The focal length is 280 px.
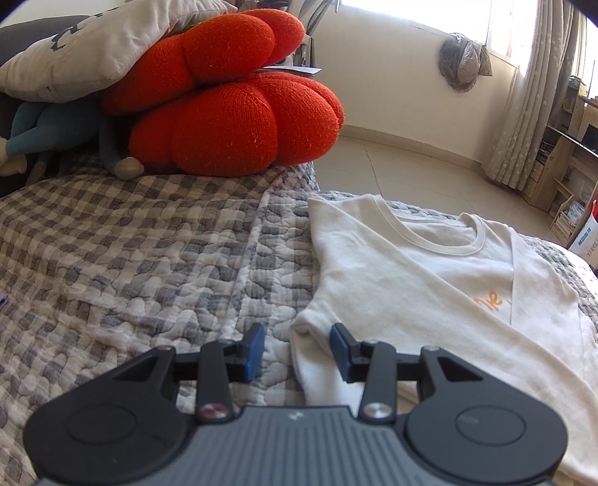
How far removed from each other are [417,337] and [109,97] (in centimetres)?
50.3

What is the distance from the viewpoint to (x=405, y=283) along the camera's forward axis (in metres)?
0.213

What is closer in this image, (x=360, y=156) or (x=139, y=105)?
(x=139, y=105)

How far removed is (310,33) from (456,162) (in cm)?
158.2

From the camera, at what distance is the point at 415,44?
56.08 inches

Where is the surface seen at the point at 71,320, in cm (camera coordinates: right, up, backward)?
(-17.9, -4.6, -16.7)

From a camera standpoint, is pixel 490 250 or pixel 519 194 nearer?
pixel 490 250

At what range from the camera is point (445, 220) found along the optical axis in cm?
33.2

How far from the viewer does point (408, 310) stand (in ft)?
0.637

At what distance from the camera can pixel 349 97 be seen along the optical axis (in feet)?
5.845

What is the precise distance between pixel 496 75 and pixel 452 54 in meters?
0.450

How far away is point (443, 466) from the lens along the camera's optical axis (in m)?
0.037

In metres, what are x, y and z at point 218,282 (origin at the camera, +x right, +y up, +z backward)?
(-0.060, -0.015, -0.214)

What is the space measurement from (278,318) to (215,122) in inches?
9.66

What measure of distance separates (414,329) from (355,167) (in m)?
1.464

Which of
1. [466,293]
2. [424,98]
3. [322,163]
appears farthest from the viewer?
[424,98]

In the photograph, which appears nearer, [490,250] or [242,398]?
[242,398]

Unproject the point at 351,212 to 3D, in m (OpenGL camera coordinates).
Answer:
(0.057, 0.051, -0.273)

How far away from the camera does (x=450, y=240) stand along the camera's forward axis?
271 mm

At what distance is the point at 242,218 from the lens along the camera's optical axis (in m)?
0.273

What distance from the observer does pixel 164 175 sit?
32.1 centimetres

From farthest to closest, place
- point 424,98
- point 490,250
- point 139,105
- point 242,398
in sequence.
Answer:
point 424,98, point 139,105, point 490,250, point 242,398

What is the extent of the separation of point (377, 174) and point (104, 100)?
54.91 inches
